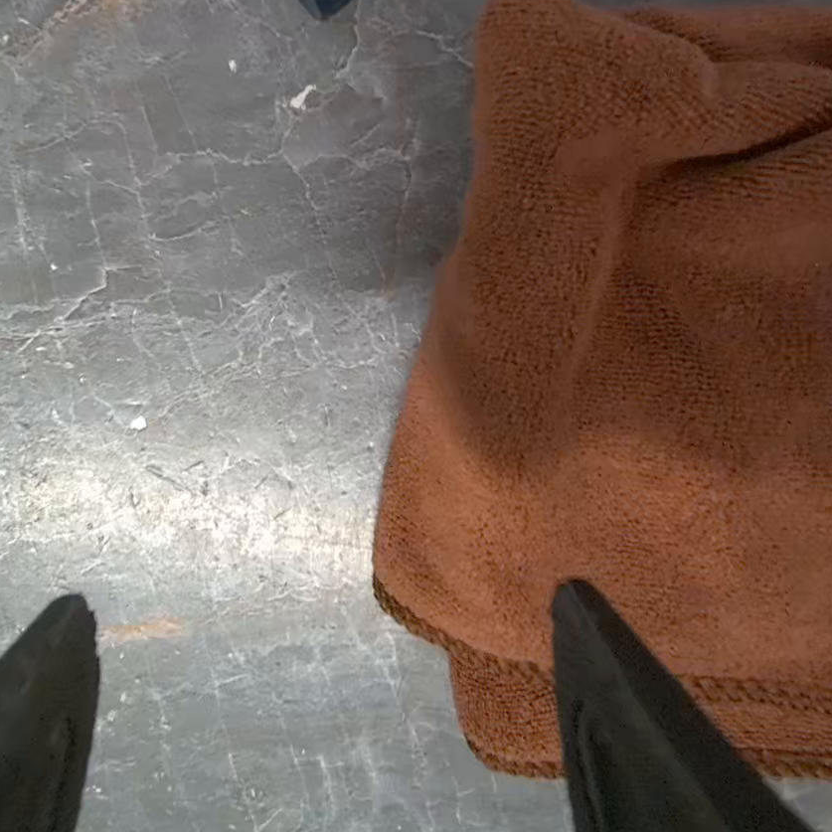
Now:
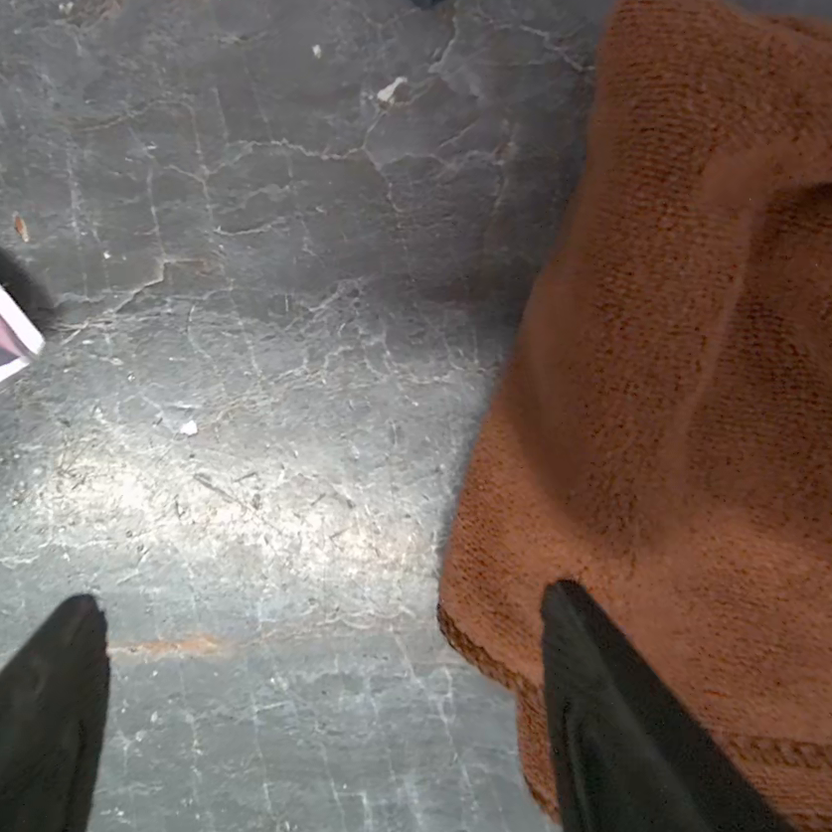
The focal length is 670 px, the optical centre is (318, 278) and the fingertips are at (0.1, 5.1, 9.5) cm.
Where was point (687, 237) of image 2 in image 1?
[547, 215]
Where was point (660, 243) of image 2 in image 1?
[523, 223]
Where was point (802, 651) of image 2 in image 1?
[693, 591]
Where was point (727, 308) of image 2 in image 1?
[598, 278]
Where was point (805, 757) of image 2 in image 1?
[705, 691]
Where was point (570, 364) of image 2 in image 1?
[457, 338]
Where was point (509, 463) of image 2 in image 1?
[422, 435]
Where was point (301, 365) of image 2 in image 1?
[237, 358]
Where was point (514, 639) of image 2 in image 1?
[433, 597]
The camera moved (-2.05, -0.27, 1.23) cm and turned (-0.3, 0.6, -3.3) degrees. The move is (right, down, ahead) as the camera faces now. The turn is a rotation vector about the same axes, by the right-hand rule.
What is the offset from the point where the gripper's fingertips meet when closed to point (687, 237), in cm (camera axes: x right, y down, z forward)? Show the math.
Same point in image 1: (547, 215)
Lens distortion: small
Without the rotation = (547, 215) rotated by (0.3, -0.6, 3.3) degrees = (543, 225)
Parallax in x = 543 - 687 = -144 px
Pixels from centre = 543 - 318 = 225 px
Depth = (focal length * move right - pixels from centre * move ahead) / parallax = (670 * (-2.05) - 225 * 1.23) / (-144) = (-1373.5 - 276.75) / (-144) = -1650.25 / (-144) = 11.5 cm
Right of the camera = (x - centre x) * depth / focal length = (687 - 318) * 11.5 / 670 = 6.3 cm
Down from the camera = (y - centre y) * depth / focal length = (237 - 278) * 11.5 / 670 = -0.7 cm
Offset = (right, down, depth) - fingertips = (6.3, -0.7, 11.5) - (0.1, 5.1, 9.5) = (6.2, -5.8, 2.0) cm
Is that point where the fingertips would close? no
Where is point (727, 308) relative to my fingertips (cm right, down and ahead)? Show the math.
Same point in image 1: (598, 278)
Lens distortion: small
Without the rotation = (598, 278) rotated by (0.3, -0.6, 3.3) degrees = (589, 290)
Parallax in x = 589 - 727 = -138 px
Pixels from centre = 589 - 318 = 271 px
Depth = (focal length * move right - pixels from centre * move ahead) / parallax = (670 * (-2.05) - 271 * 1.23) / (-138) = (-1373.5 - 333.33) / (-138) = -1706.83 / (-138) = 12.4 cm
Right of the camera = (x - centre x) * depth / focal length = (727 - 318) * 12.4 / 670 = 7.6 cm
Down from the camera = (y - centre y) * depth / focal length = (308 - 278) * 12.4 / 670 = 0.6 cm
Offset = (right, down, depth) - fingertips = (7.6, 0.6, 12.4) - (0.1, 5.1, 9.5) = (7.5, -4.5, 2.9) cm
Is that point where the fingertips would close? no
